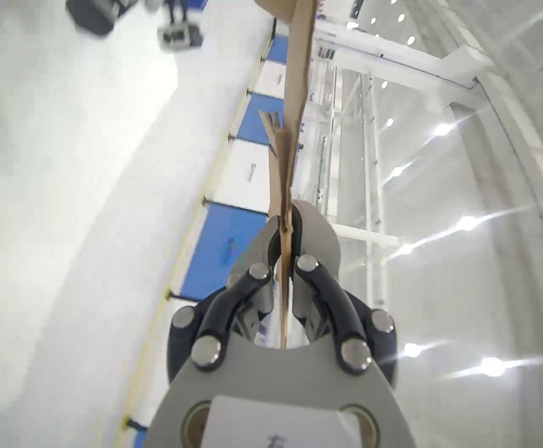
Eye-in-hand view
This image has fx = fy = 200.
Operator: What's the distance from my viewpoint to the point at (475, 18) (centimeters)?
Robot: 345.6 centimeters
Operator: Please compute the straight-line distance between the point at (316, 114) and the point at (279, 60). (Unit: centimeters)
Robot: 196.1 centimeters
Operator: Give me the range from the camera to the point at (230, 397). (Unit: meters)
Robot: 0.047 meters
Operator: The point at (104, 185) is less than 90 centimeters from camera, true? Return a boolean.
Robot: true
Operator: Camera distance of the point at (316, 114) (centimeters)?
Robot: 624.9 centimeters
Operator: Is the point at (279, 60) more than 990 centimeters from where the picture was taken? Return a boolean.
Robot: false
